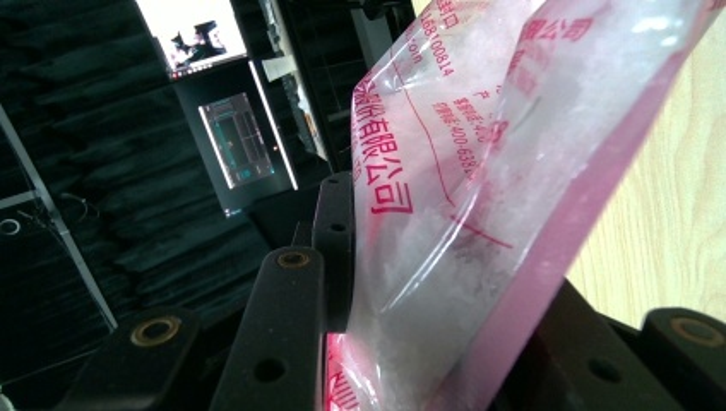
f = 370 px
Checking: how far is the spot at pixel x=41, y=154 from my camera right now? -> From the viewpoint of this photo, the spot at pixel x=41, y=154 is 194 centimetres away.
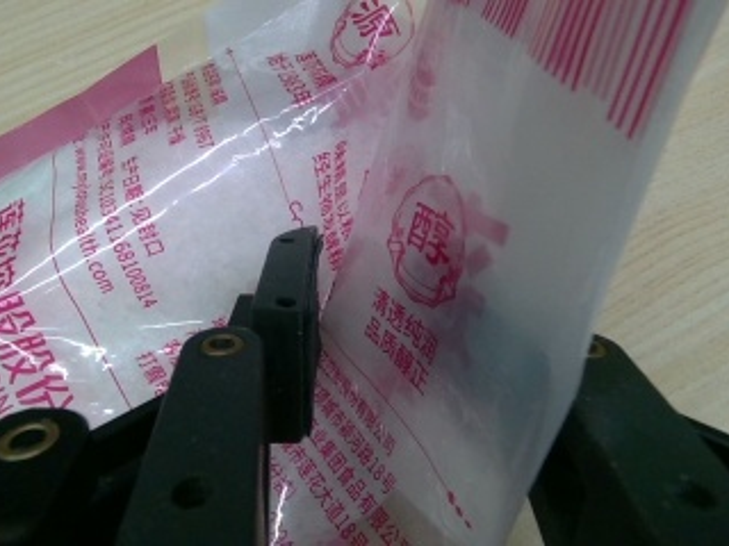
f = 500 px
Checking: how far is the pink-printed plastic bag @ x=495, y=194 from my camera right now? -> From the viewpoint of this photo, the pink-printed plastic bag @ x=495, y=194 is 6 centimetres away.
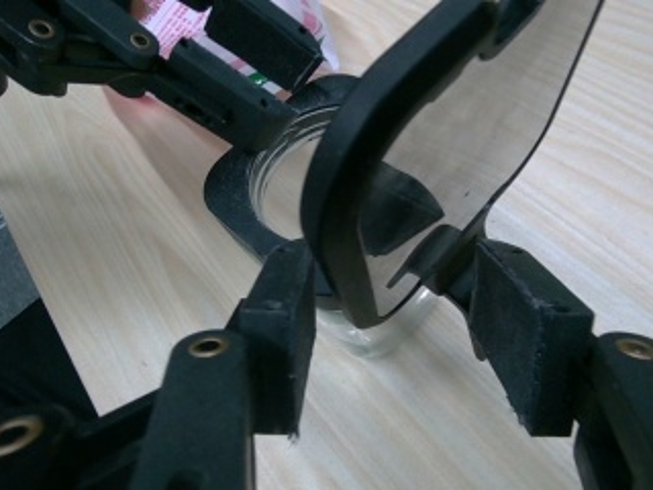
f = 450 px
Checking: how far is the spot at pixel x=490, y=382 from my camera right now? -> From the viewpoint of this photo, the spot at pixel x=490, y=382 is 18 centimetres away.
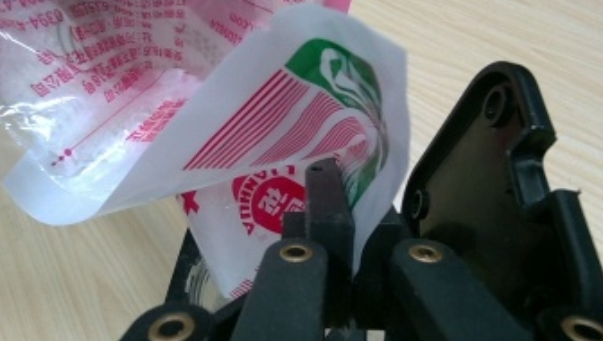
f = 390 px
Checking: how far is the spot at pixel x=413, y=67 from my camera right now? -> From the viewpoint of this photo, the spot at pixel x=413, y=67 is 32 centimetres away.
